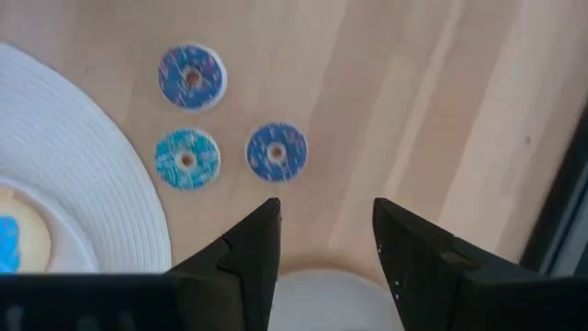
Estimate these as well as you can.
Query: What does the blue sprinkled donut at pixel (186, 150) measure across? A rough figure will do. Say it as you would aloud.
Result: Forty-seven millimetres
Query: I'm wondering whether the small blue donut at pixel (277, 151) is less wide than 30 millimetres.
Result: No
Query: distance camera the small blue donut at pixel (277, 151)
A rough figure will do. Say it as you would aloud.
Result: Two hundred thirty-five millimetres
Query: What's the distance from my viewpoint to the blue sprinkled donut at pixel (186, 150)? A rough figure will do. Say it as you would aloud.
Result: Two hundred twenty-five millimetres
